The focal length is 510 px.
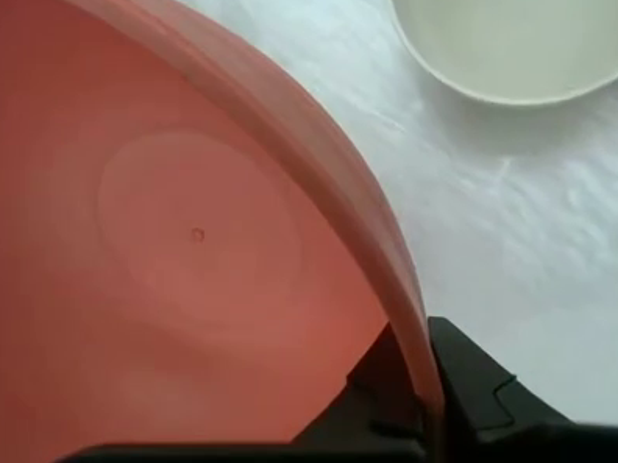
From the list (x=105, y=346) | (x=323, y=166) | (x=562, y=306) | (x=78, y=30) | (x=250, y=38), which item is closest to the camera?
(x=323, y=166)

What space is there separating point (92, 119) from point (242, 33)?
301 mm

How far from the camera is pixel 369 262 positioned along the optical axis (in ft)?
0.224

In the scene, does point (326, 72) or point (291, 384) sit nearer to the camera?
point (291, 384)

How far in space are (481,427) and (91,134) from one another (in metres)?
0.121

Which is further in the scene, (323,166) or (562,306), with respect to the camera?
(562,306)

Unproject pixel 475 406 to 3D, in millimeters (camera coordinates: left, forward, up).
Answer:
(-22, 64, -23)

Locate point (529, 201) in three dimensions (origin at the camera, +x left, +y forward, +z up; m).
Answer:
(-0.142, 0.316, 0.019)

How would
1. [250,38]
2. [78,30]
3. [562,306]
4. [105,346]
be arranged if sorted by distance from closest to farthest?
1. [78,30]
2. [105,346]
3. [562,306]
4. [250,38]

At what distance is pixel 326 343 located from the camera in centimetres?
13.8

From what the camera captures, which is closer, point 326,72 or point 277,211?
point 277,211

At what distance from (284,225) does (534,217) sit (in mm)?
232

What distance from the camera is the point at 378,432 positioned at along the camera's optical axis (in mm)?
59

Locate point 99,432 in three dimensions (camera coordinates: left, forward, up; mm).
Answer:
(61, 152, -59)

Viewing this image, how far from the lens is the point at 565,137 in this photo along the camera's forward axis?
312mm

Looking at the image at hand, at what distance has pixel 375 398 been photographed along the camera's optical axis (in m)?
0.068

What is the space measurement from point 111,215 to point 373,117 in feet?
0.805

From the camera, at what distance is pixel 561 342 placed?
11.82 inches

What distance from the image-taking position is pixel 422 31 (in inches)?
11.71

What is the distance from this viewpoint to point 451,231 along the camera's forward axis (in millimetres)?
333

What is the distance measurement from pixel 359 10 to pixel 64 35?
29.7 centimetres

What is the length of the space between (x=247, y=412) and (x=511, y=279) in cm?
22.4

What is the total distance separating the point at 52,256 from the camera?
0.509 ft
